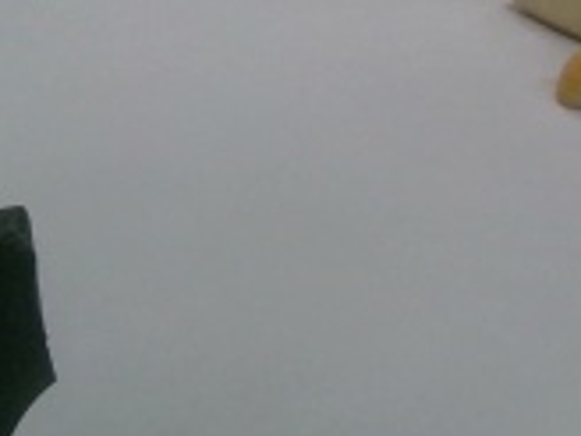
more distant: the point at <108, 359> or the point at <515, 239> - the point at <515, 239>
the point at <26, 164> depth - 285 mm
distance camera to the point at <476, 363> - 220 mm
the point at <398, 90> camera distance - 358 mm
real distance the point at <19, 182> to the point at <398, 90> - 174 mm
